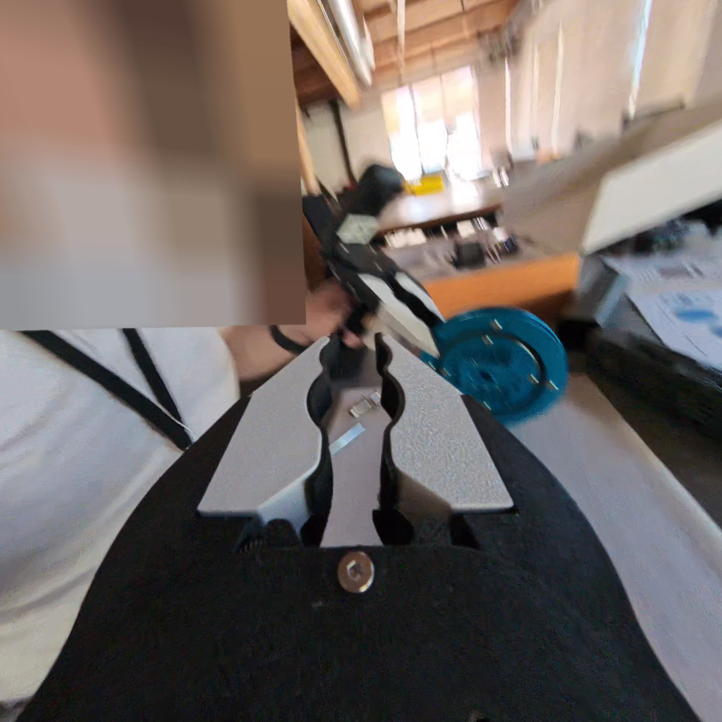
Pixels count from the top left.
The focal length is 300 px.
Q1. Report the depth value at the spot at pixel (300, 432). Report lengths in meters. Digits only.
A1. 0.082

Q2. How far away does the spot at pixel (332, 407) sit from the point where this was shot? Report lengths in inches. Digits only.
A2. 14.9

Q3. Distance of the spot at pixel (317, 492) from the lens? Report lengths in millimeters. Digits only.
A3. 72

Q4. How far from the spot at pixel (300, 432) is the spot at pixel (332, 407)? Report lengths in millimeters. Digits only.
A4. 300

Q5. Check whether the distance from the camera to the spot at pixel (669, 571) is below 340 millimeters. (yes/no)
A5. Yes

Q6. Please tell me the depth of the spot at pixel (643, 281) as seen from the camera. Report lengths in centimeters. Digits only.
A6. 47.6

